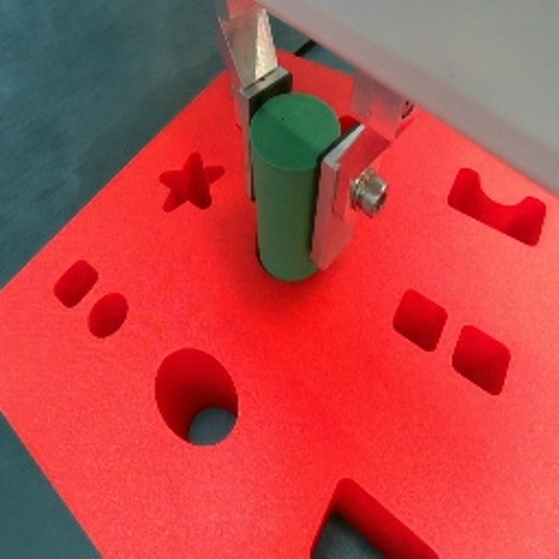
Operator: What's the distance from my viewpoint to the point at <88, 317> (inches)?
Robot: 6.1
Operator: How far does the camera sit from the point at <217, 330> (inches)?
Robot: 5.8
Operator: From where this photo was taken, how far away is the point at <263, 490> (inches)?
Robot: 4.6
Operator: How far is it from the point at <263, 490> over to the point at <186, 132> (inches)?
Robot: 6.4
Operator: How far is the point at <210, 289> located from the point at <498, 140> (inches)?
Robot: 4.7
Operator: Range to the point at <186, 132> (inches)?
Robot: 8.3
